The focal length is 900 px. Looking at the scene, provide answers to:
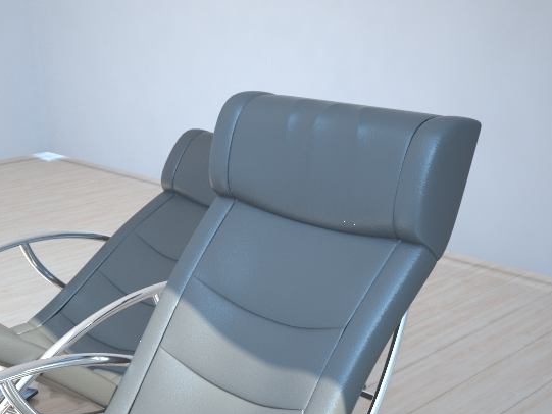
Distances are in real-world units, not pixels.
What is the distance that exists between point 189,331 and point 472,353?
1833 mm

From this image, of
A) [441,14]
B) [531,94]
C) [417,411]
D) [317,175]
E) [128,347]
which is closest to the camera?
[317,175]

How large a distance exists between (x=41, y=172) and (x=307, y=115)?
539 cm

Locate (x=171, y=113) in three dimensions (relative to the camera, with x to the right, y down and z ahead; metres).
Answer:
(-0.74, -0.66, 6.52)

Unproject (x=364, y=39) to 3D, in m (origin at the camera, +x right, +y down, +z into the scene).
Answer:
(0.50, -0.95, 5.11)

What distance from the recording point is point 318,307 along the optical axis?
2087 millimetres

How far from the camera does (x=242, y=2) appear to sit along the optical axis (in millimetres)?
5771

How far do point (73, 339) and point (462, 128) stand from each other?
1228 mm

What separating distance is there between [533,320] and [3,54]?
5.09m

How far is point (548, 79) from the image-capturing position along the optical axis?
432 cm

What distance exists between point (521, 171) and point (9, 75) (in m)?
4.63

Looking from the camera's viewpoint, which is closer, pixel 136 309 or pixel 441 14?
pixel 136 309

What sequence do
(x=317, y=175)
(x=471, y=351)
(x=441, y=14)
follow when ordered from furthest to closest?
(x=441, y=14) → (x=471, y=351) → (x=317, y=175)

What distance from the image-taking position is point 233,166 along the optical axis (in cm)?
239

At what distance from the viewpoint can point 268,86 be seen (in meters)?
5.75

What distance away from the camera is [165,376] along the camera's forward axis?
226cm

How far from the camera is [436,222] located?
1991mm

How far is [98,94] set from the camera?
715 centimetres

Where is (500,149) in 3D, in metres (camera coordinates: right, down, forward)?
(1.15, -0.30, 4.60)

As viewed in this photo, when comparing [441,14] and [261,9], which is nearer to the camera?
[441,14]

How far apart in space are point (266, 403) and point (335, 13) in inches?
139

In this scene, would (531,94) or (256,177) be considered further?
(531,94)

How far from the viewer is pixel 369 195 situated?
207 centimetres
